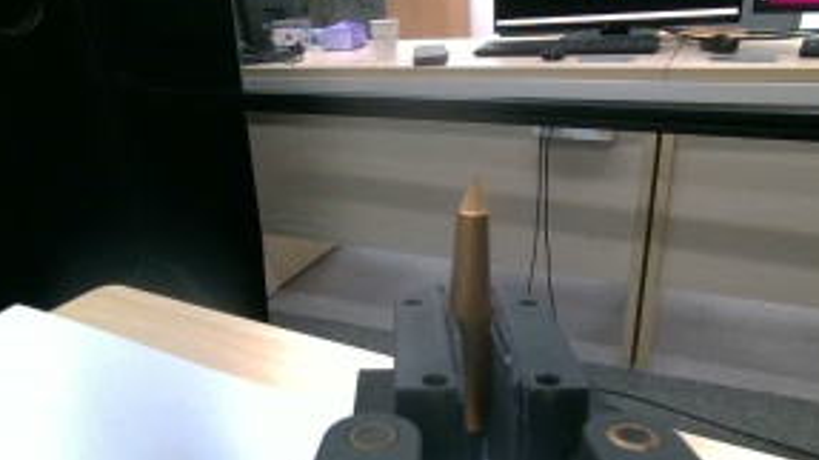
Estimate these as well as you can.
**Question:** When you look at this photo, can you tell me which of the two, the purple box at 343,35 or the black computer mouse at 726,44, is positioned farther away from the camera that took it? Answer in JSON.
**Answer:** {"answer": "purple box"}

